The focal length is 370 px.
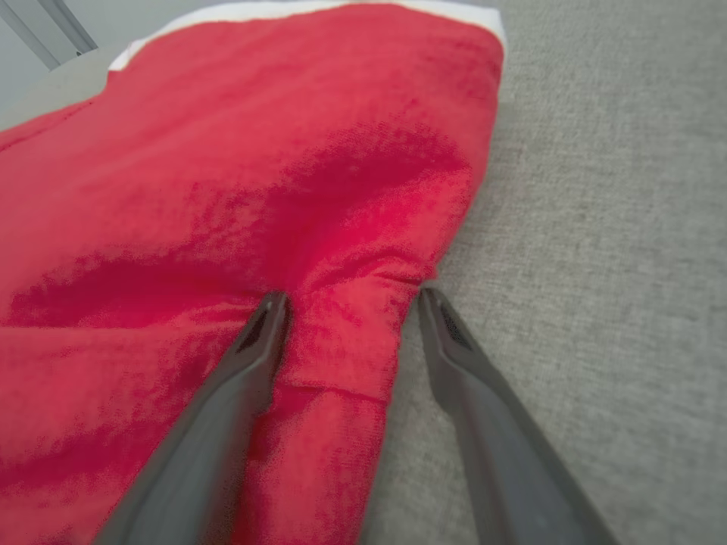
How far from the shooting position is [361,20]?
10.4 cm

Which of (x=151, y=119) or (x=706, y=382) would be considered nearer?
(x=706, y=382)

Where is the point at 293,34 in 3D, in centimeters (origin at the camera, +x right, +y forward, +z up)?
(-2.1, 10.8, 7.1)

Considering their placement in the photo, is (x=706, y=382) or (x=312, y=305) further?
(x=312, y=305)

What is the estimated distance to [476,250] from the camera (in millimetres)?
100

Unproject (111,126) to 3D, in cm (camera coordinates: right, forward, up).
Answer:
(-8.4, 11.7, 4.9)

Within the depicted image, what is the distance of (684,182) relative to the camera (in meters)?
0.10

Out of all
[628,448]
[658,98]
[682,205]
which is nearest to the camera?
[628,448]

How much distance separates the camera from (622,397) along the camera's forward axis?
7.5cm

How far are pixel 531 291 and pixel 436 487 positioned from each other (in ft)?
0.16

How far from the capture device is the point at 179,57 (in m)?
0.12

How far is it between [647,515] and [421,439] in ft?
0.13

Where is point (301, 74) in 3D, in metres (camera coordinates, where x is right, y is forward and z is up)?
(-0.017, 0.101, 0.055)

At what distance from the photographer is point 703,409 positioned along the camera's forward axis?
7.1cm

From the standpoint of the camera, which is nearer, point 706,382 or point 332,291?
point 706,382

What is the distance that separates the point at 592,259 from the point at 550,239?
0.01m

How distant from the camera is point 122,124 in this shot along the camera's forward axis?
4.51 inches

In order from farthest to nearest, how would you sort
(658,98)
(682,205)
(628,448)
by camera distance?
(658,98) > (682,205) > (628,448)

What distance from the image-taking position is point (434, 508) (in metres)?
0.07

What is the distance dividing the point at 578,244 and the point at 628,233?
0.039ft

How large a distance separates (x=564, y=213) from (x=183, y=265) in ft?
0.34

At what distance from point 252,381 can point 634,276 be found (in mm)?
89

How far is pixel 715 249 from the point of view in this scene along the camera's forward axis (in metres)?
0.09
